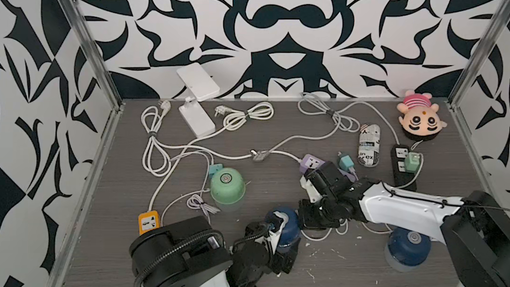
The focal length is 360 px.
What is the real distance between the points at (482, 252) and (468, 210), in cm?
6.7
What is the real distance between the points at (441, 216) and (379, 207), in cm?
11.9
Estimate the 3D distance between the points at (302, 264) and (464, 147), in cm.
65.2
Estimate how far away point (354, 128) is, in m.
1.134
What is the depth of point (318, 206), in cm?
79.7
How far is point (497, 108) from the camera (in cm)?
105.1
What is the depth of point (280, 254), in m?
0.799
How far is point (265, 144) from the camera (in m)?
1.094
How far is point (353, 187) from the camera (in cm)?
69.8
